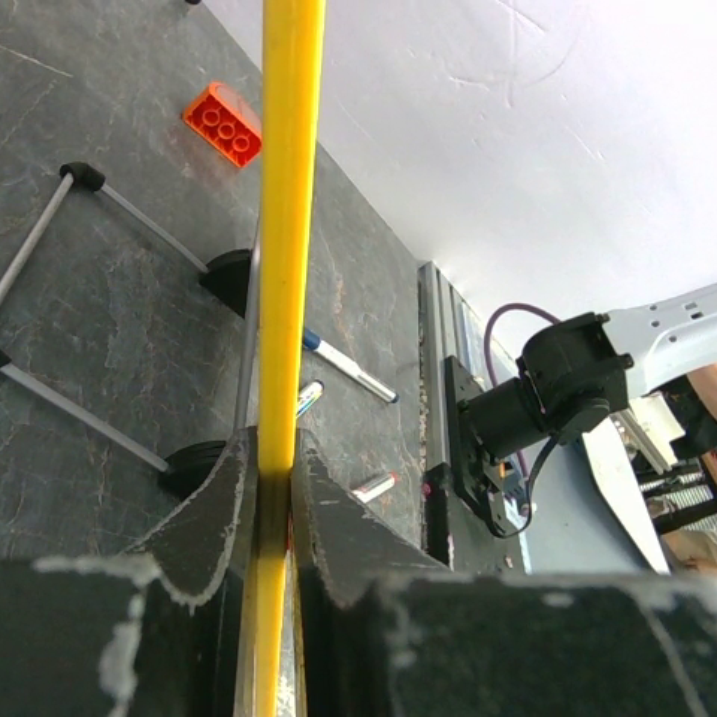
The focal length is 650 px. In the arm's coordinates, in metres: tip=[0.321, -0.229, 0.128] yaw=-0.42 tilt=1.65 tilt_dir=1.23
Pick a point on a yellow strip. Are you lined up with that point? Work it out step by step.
Yellow strip: at (290, 123)
Spot straight below the gripper: (20, 609)
Error right in the image ≈ -0.056 m (as if seen from straight overhead; perspective puts the point's pixel right of the landing spot)
Error up in the image ≈ -0.019 m (as if seen from straight overhead; perspective puts the point's pixel above the landing spot)
Image right, in the arm's axes = (cos(yaw), sin(yaw)) = (cos(-0.42), sin(-0.42)) = (0.913, -0.408)
Image up, in the arm's axes = (-sin(yaw), cos(yaw)) = (0.408, 0.913)
Move = error right · image right + error up · image up = -0.056 · (0.913, -0.408) + (-0.019) · (0.408, 0.913) = (-0.059, 0.006) m
New position = tip + move = (0.321, -0.229) + (-0.059, 0.006) = (0.262, -0.223) m
Distance to move = √((-0.059)² + 0.006²) = 0.059 m
Lined up (within 0.02 m)? 0.059 ≥ 0.02, so no
